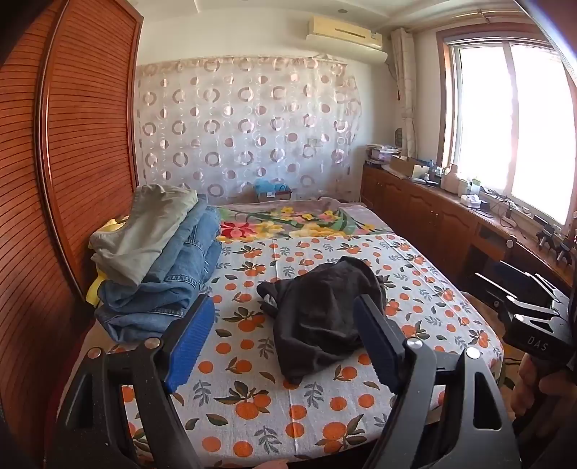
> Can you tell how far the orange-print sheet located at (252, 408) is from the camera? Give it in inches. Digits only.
8.3
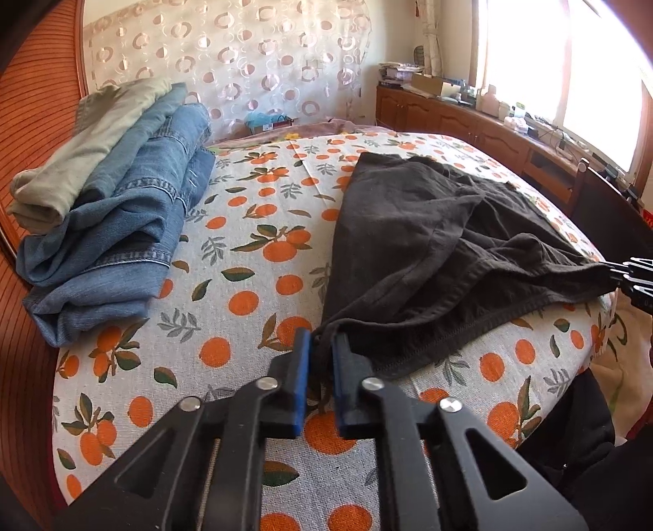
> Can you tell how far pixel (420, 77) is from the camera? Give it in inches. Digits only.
54.9
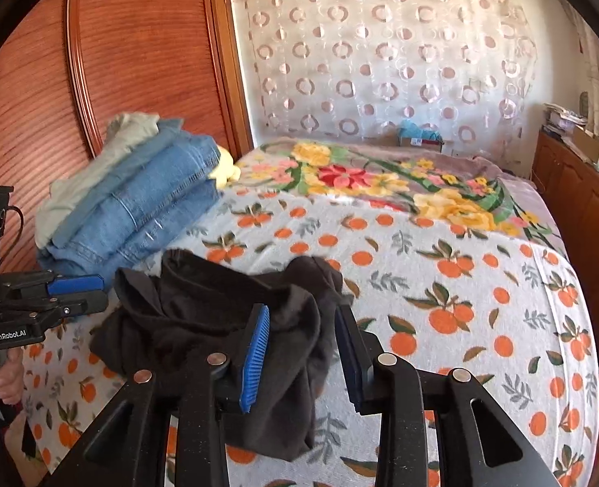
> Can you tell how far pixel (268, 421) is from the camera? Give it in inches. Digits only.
4.6
